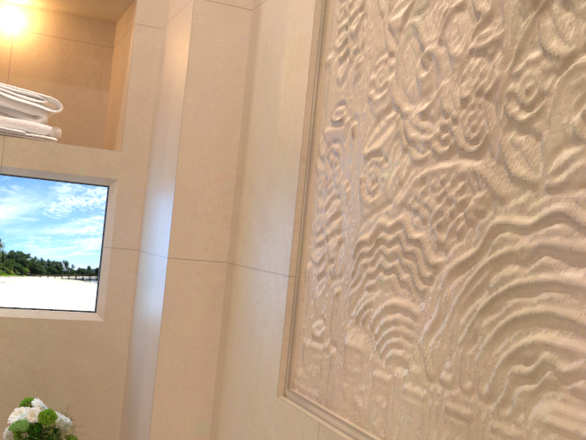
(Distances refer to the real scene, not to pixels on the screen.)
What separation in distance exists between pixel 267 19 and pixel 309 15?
27cm

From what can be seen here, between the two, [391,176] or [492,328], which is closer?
[492,328]

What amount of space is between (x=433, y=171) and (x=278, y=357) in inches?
23.9

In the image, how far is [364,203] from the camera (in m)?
1.34

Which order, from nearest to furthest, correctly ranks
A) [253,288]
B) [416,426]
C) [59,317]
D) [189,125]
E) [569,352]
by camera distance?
1. [569,352]
2. [416,426]
3. [253,288]
4. [189,125]
5. [59,317]

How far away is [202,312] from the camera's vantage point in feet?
6.37

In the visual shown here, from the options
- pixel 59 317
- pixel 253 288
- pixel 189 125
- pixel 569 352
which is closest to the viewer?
pixel 569 352

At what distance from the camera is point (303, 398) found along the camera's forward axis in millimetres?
1480

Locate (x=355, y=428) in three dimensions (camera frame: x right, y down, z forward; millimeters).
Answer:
(103, 341, 1272)

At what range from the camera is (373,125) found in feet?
4.42

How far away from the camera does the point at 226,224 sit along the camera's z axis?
1.96 metres

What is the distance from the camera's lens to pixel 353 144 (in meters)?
1.41

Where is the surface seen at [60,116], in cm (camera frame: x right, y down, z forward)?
(-74, -33, 253)

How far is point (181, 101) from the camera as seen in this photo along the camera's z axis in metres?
1.94

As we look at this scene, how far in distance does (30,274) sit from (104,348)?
29 centimetres

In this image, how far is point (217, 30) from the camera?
194cm

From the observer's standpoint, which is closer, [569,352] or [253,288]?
[569,352]

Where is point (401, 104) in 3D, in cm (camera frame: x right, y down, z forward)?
(18, -19, 126)

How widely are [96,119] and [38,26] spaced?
1.10 ft

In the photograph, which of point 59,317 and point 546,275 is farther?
point 59,317

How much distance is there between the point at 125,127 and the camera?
7.34ft

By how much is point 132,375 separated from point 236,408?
49cm

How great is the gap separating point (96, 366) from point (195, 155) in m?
0.71
